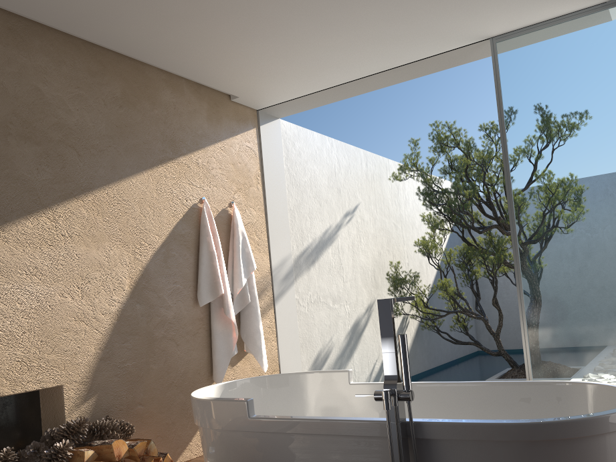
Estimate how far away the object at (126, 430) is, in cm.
378.2
